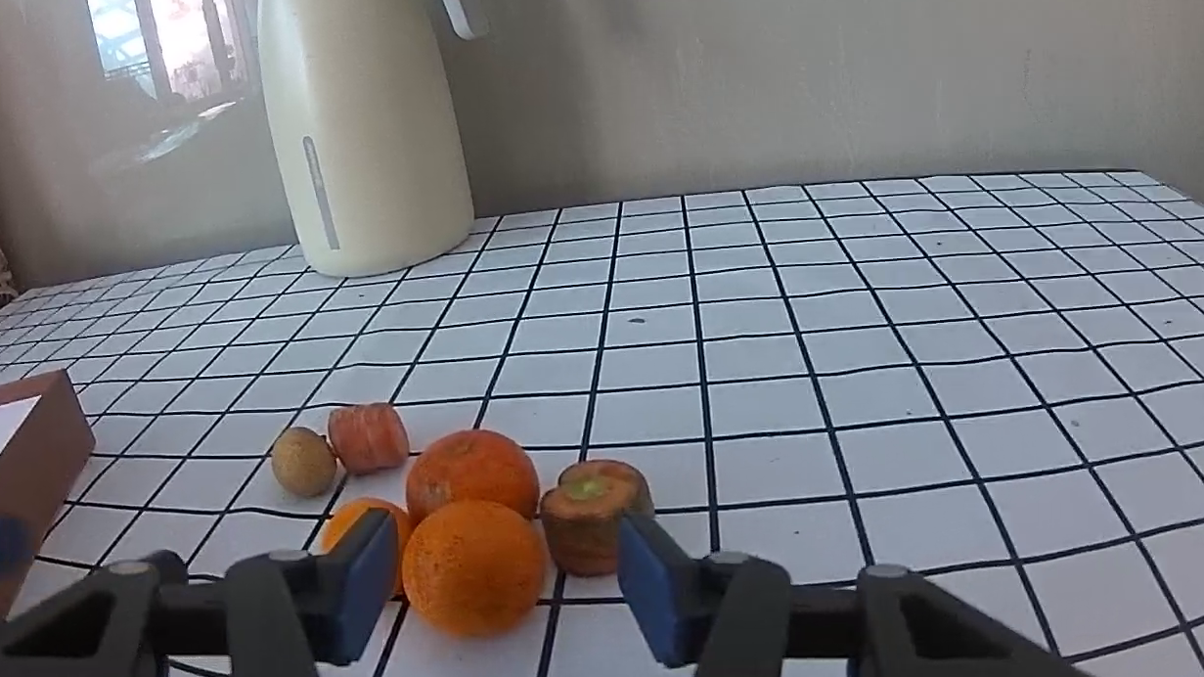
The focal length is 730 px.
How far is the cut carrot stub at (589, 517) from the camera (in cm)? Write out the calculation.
Physical size ≈ 3.2 cm
Edge pixels: (589, 473), (589, 575)
Apparent size = 575 − 473 = 102 px
Distance from the camera = focal length × physical size ÷ apparent size = 730 × 3.2 ÷ 102 = 22.9 cm
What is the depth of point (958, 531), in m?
0.195
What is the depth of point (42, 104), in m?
0.651
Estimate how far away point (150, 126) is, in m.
0.642
